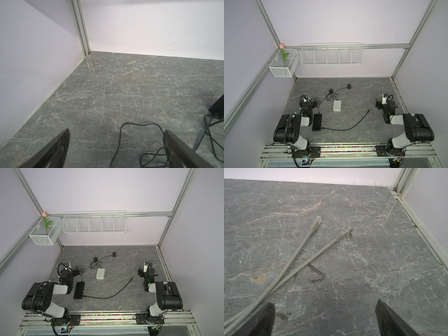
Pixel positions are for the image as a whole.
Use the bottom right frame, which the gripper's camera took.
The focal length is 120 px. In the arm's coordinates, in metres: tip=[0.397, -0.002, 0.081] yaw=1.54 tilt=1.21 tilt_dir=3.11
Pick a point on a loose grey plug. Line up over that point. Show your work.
Loose grey plug: pixel (316, 223)
Where the gripper would land: (322, 326)
Error right in the image ~ -0.014 m
Error up in the image ~ 0.165 m
Image right, in the arm's axes = (cos(yaw), sin(yaw)) = (cos(1.54), sin(1.54)) = (0.031, 1.000)
Image up, in the arm's axes = (-sin(yaw), cos(yaw)) = (-1.000, 0.031)
Move = error right * image right + error up * image up = -0.014 * (0.031, 1.000) + 0.165 * (-1.000, 0.031) = (-0.165, -0.009) m
Goal = tip + move = (0.397, -0.002) + (-0.165, -0.009) = (0.232, -0.011) m
Length of the move = sqrt((-0.165)**2 + (-0.009)**2) = 0.165 m
Lined up before the move (within 0.02 m)? 0.165 >= 0.02, so no
